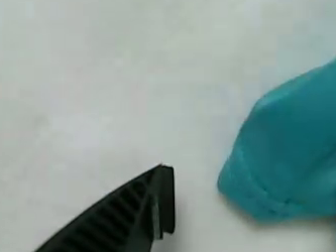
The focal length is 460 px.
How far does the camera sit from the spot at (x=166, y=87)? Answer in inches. 5.5 inches
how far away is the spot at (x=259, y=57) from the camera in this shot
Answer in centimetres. 13.1 centimetres
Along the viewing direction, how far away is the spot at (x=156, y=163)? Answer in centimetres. 14.7 centimetres
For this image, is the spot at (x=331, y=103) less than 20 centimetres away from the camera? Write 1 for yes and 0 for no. 1
